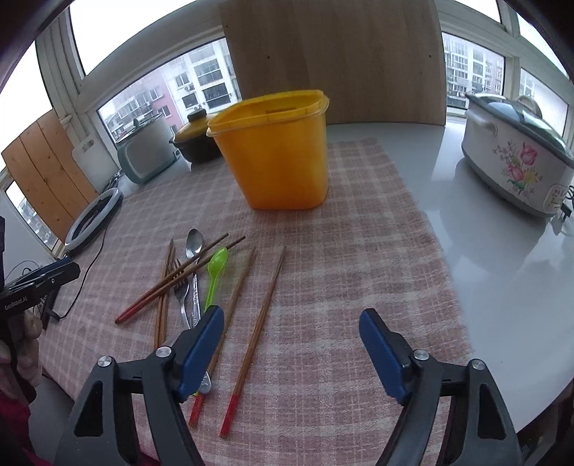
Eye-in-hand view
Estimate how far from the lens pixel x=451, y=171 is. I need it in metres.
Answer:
About 0.30 m.
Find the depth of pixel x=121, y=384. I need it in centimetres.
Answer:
Maybe 5 cm.
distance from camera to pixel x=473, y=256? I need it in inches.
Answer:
It's about 8 in away.
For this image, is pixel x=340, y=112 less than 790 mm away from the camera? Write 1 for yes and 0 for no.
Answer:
1
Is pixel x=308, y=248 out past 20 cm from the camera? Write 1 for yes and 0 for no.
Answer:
1
